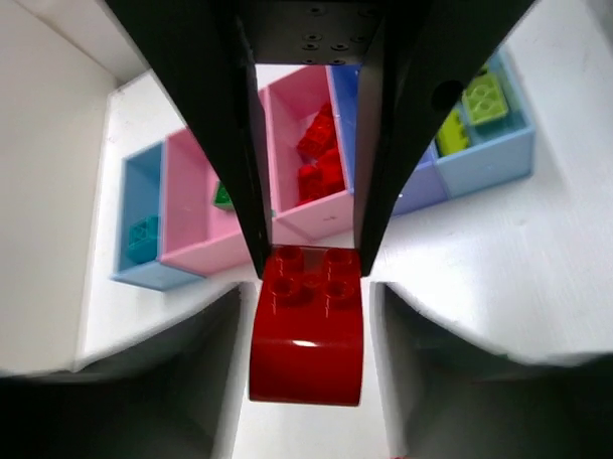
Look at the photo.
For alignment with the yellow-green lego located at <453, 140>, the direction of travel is right.
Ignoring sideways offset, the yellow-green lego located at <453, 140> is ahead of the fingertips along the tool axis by 21.6 cm.
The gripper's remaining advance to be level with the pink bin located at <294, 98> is 33.2 cm.
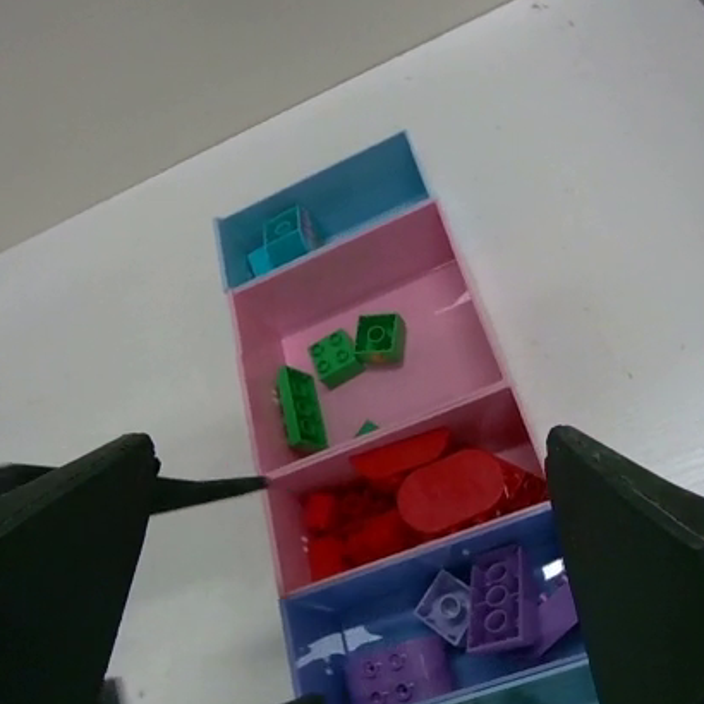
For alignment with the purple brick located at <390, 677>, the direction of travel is right.
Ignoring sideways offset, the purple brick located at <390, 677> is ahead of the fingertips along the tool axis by 2.1 cm.
